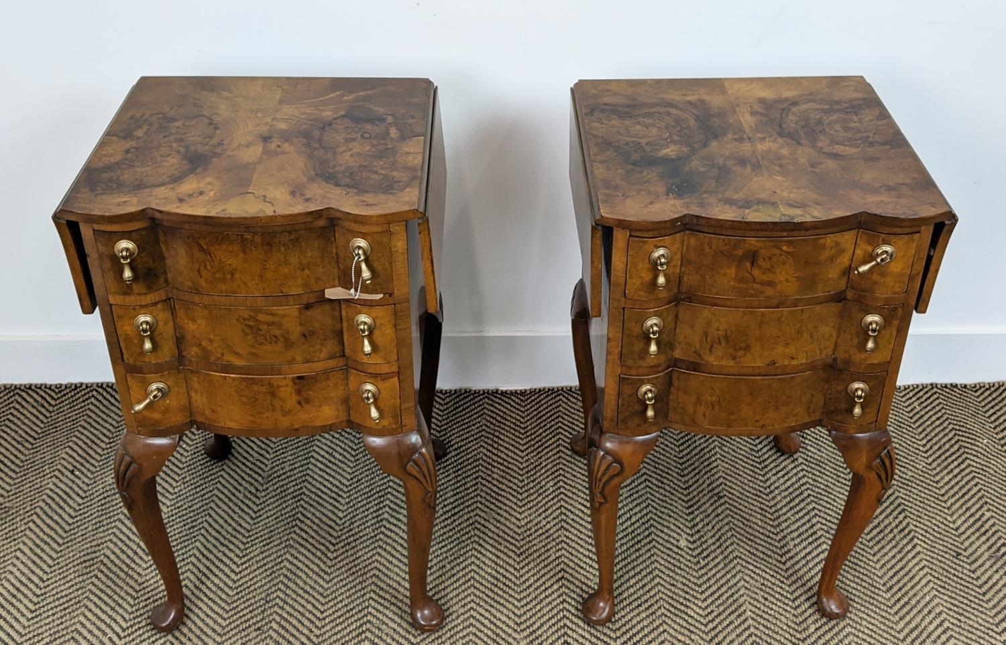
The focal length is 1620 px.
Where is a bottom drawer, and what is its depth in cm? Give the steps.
Pixel: (269, 401)
Opposite edges: (126, 403), (400, 401)
Size in the image = √((400 - 126)² + (403 - 401)²) = 274 px
Real size ≈ 35.9 cm
Distance from the camera = focal length · real size / size in the image = 1620 · 35.9 / 274 = 212.3 cm
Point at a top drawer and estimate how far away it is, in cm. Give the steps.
Pixel: (245, 259)
Opposite edges: (100, 259), (390, 261)
Size in the image = √((390 - 100)² + (261 - 259)²) = 290 px
Real size ≈ 35.6 cm
Distance from the camera = focal length · real size / size in the image = 1620 · 35.6 / 290 = 198.9 cm
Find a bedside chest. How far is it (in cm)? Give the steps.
Pixel: (267, 279)
Opposite edges: (243, 78), (416, 625)
Size in the image = √((416 - 243)² + (625 - 78)²) = 574 px
Real size ≈ 73.3 cm
Distance from the camera = focal length · real size / size in the image = 1620 · 73.3 / 574 = 206.9 cm
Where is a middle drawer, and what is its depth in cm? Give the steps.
Pixel: (758, 336)
Opposite edges: (622, 338), (895, 332)
Size in the image = √((895 - 622)² + (338 - 332)²) = 273 px
Real size ≈ 34.9 cm
Distance from the camera = focal length · real size / size in the image = 1620 · 34.9 / 273 = 207.1 cm
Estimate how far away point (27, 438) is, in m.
2.729
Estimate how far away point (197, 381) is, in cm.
211.0
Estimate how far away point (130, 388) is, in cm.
210.6
